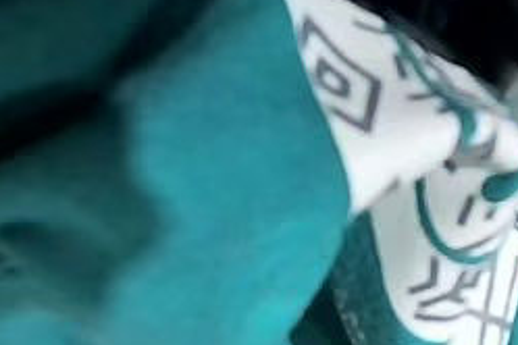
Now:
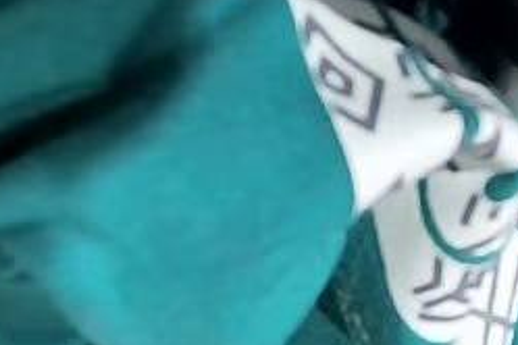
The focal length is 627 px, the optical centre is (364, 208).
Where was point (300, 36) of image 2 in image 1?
moved
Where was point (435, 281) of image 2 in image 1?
moved
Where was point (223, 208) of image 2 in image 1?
moved
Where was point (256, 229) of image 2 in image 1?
moved
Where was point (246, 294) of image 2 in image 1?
moved
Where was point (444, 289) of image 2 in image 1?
moved
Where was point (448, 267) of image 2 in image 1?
moved
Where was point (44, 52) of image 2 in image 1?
moved
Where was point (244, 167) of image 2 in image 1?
moved
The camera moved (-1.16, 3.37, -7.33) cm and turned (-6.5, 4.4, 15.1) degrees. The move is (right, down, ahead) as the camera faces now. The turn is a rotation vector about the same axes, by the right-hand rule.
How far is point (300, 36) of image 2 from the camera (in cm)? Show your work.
In image 1: it moved, so can't triangulate
Depth: about 5.9 cm
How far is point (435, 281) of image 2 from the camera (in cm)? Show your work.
In image 1: it moved, so can't triangulate
Depth: about 7.6 cm
